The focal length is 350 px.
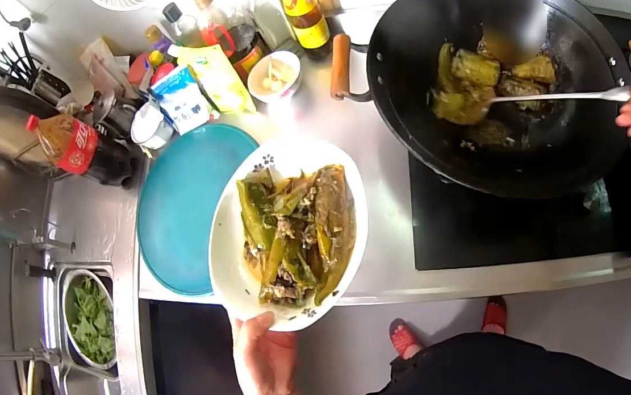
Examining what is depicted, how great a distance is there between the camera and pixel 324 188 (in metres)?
0.377

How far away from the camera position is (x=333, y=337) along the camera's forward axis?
126.8 cm

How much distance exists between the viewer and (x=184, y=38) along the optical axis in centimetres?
65.9

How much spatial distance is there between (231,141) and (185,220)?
18.8 cm

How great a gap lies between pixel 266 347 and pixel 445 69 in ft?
1.575

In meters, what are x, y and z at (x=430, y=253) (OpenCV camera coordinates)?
(0.185, 0.090, 0.538)

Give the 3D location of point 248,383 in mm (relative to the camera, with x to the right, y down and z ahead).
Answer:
(-80, 191, 328)

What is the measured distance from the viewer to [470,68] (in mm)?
486

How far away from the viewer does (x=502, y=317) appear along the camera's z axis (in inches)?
42.99

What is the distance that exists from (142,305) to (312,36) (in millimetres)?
670

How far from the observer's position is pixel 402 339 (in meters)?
1.194

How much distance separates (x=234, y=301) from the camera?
1.194 feet

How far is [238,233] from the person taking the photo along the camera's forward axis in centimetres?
41.0

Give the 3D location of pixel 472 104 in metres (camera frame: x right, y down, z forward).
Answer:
(0.241, -0.151, 0.498)

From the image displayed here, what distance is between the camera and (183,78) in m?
0.661
